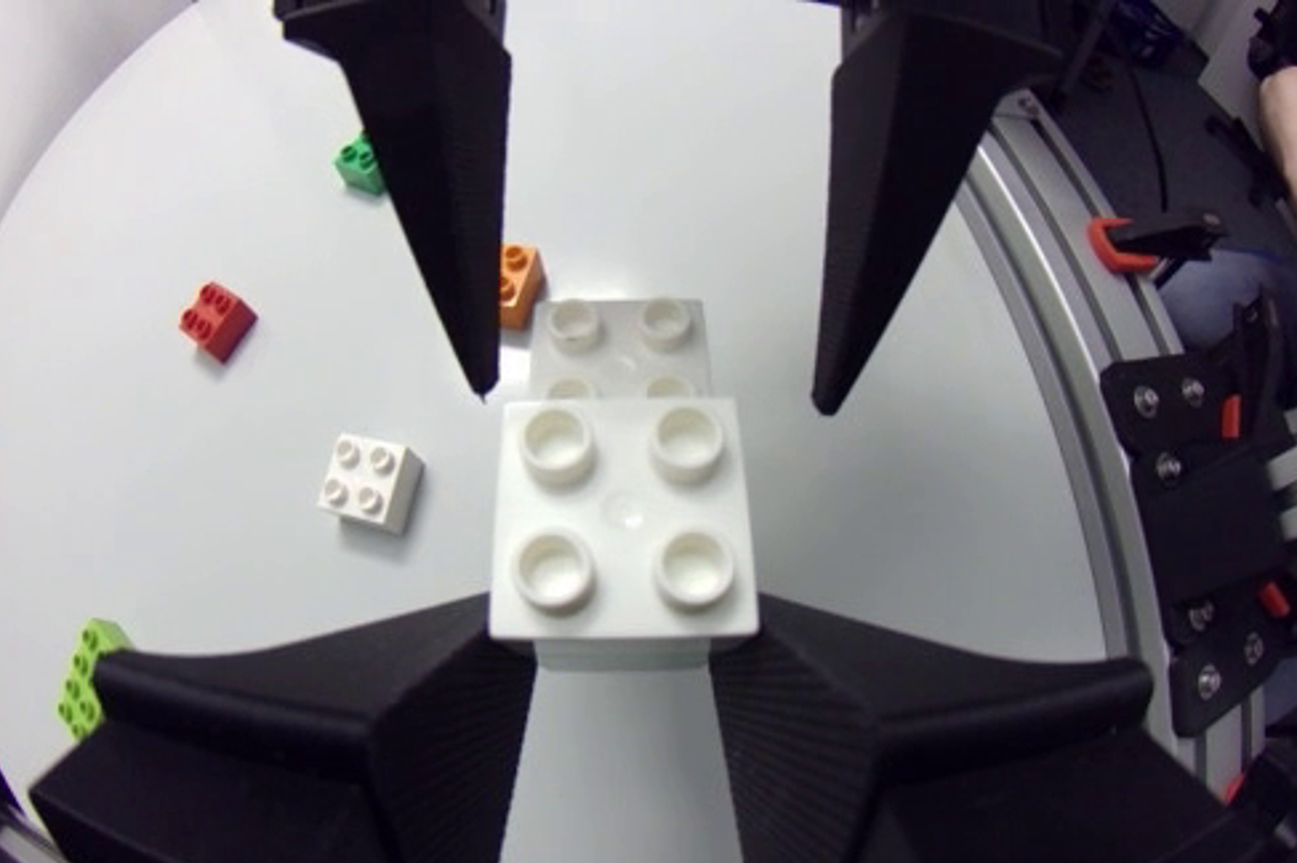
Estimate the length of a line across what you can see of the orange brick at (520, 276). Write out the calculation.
Actual size ≈ 3.5 cm
Endpoints: (520, 246), (520, 328)
Size in the image = 328 - 246 = 82 px
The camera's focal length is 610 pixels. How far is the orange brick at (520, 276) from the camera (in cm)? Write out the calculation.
Distance from the camera = focal length × actual size / size in the image = 610 × 3.5 / 82 = 26.0 cm
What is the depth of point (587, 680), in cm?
20.2
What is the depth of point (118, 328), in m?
0.28
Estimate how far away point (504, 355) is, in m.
0.25
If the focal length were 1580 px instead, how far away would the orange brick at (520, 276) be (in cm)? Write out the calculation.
Distance from the camera = focal length × actual size / size in the image = 1580 × 3.5 / 82 = 67.4 cm
